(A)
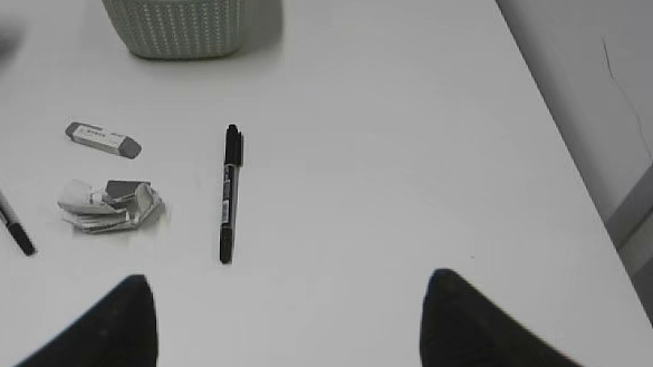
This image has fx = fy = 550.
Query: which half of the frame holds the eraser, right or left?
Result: left
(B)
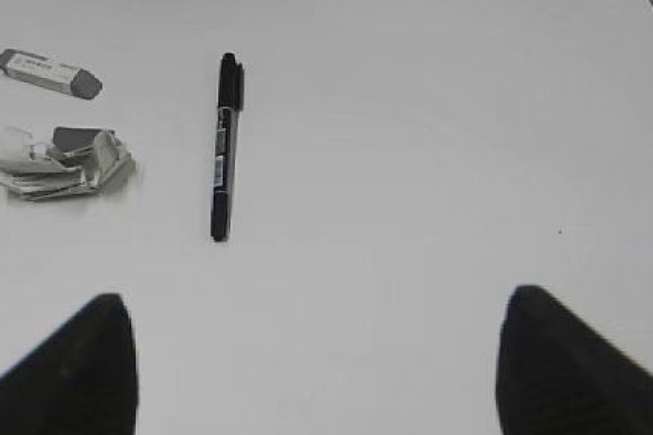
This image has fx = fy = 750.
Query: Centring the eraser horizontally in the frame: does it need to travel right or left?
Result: right
